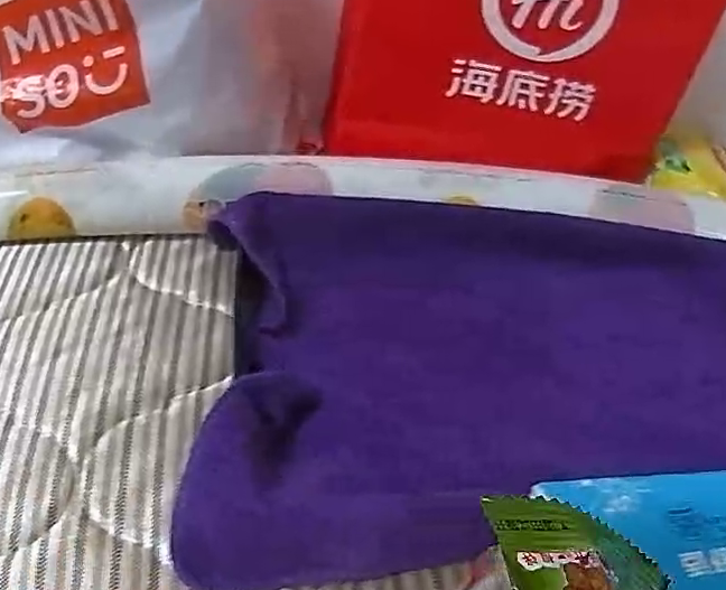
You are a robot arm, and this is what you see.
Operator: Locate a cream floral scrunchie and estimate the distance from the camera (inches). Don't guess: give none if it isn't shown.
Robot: none
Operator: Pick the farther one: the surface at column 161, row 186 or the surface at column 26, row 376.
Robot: the surface at column 161, row 186
